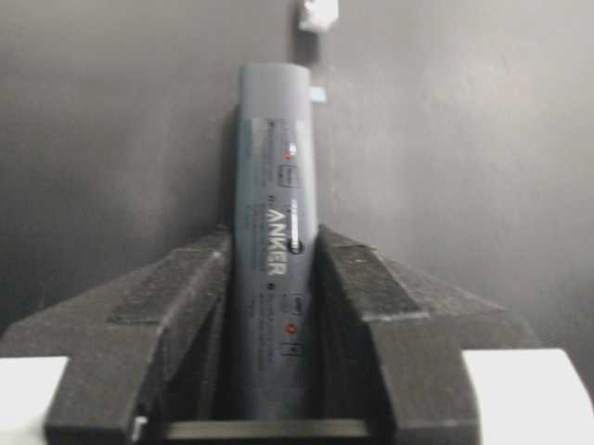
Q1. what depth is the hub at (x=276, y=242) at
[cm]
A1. ~14.9 cm

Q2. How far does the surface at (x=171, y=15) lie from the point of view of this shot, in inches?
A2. ~6.7 in

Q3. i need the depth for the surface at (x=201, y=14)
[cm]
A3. ~17.3 cm

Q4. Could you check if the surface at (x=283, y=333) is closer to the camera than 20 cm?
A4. Yes

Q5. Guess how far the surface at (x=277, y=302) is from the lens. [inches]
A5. ~5.7 in

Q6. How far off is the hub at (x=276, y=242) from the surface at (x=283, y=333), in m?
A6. ~0.023 m

